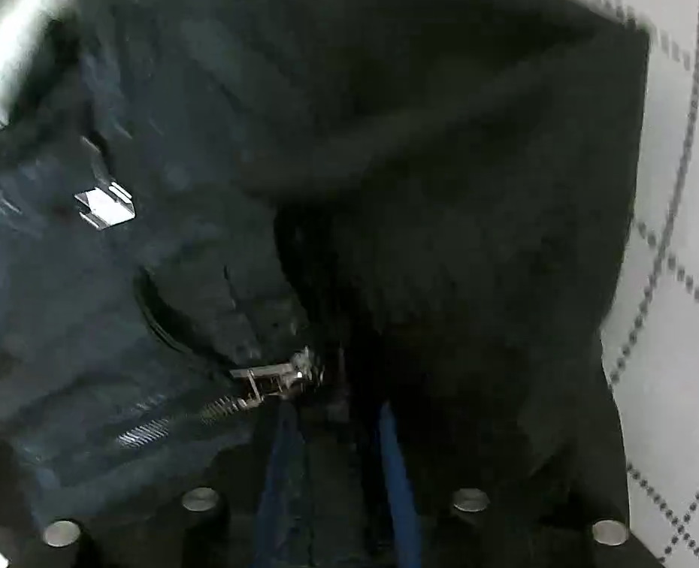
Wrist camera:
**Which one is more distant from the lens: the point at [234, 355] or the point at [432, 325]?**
the point at [234, 355]

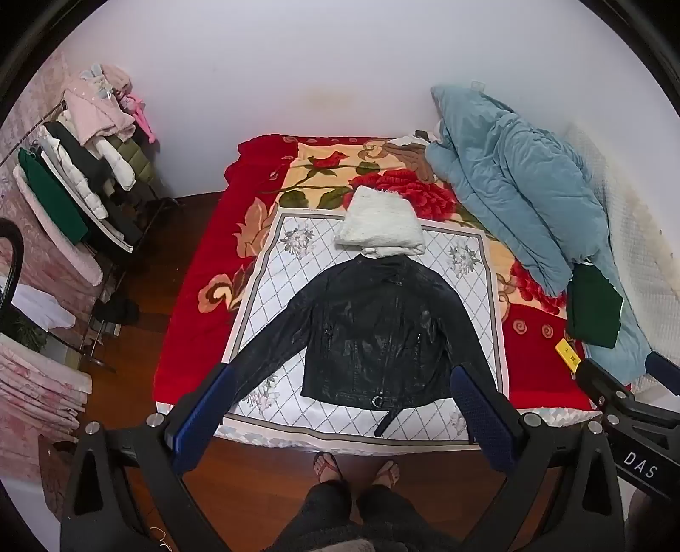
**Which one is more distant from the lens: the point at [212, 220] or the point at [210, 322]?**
the point at [212, 220]

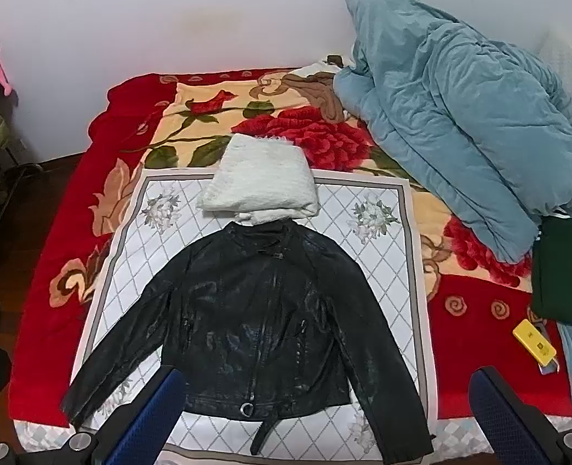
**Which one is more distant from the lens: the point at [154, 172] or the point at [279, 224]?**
the point at [154, 172]

